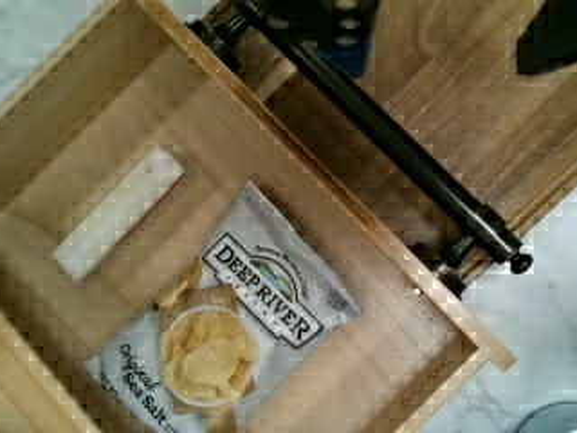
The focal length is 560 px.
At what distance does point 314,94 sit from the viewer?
0.456 metres

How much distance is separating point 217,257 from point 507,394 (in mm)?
247

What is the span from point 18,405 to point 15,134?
7.41 inches

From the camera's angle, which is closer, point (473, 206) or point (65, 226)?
point (473, 206)

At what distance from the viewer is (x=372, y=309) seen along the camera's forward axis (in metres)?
0.419

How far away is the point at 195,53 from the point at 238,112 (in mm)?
85

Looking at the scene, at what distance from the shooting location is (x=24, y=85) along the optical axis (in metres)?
0.392

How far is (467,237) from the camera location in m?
0.357

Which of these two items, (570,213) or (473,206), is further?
(570,213)

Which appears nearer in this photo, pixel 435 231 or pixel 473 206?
pixel 473 206

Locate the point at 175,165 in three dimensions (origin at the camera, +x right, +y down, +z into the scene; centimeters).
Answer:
(-8.4, -3.8, 42.4)

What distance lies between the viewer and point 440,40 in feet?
1.446

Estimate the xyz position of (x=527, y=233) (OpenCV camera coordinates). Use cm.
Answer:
(18.9, 1.4, 42.9)

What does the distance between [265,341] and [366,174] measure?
6.03 inches

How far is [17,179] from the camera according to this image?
458 mm

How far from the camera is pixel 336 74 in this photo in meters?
0.384

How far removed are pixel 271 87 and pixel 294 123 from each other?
1.43 inches

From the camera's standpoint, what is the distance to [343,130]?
44.9cm

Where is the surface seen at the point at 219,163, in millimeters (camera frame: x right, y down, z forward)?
(-55, -43, 449)

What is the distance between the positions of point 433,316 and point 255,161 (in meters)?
0.183

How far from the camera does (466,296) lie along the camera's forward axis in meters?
0.437
